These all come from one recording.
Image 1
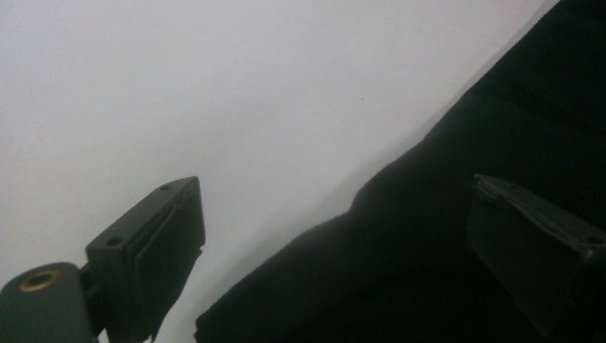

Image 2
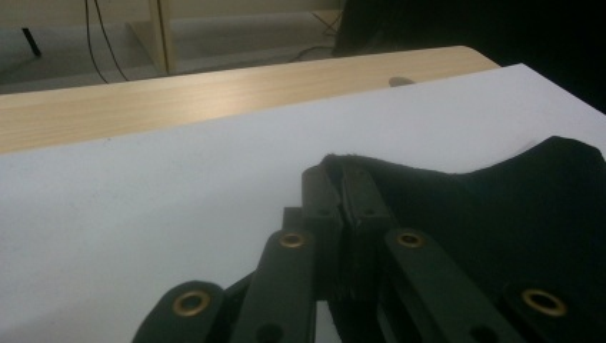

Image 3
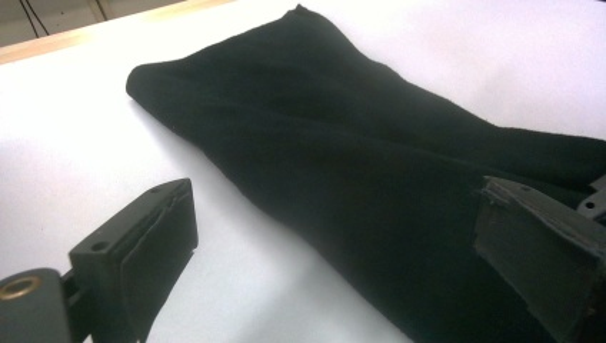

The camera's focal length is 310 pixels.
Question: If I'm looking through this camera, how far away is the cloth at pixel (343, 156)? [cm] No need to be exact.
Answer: 19 centimetres.

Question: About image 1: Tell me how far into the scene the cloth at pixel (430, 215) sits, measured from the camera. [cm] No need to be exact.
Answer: 10 centimetres.

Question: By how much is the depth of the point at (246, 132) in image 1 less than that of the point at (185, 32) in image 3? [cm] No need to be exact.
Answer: 18 centimetres.

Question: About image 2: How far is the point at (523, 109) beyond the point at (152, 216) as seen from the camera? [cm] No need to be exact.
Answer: 21 centimetres.

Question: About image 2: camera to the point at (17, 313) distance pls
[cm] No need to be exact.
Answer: 15 centimetres.

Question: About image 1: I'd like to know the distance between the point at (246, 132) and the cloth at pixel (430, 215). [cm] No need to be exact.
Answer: 10 centimetres.

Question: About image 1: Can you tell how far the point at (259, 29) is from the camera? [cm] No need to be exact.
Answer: 20 centimetres.

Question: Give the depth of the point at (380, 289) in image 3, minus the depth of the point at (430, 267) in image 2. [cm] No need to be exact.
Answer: 8 centimetres.

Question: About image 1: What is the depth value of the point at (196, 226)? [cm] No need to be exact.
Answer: 9 centimetres.

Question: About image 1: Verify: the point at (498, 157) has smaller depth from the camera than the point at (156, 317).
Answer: No.

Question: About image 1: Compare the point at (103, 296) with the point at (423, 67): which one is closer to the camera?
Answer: The point at (103, 296).

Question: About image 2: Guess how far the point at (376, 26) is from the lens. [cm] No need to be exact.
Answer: 137 centimetres.

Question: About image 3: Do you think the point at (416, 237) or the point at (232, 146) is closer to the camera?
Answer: The point at (416, 237).

